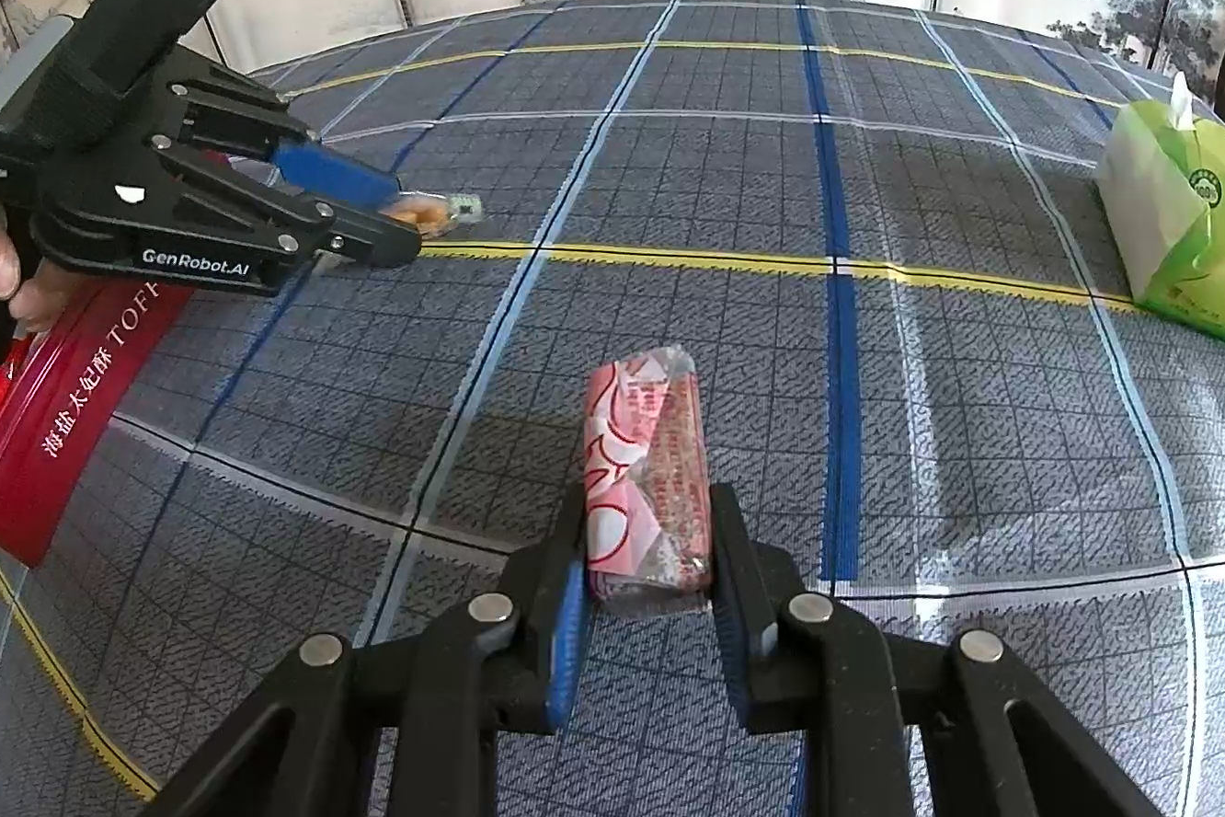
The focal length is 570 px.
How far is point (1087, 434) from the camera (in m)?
0.124
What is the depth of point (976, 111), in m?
0.252
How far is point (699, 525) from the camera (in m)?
0.095
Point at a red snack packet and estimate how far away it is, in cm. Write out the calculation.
Position in the image: (645, 430)
Edge pixels: (585, 482), (707, 478)
Span in the image = √((707 − 585)² + (482 − 478)²) = 122 px
Actual span ≈ 2.2 cm
Depth = focal length × actual span ÷ span in the image = 570 × 2.2 ÷ 122 = 10.3 cm
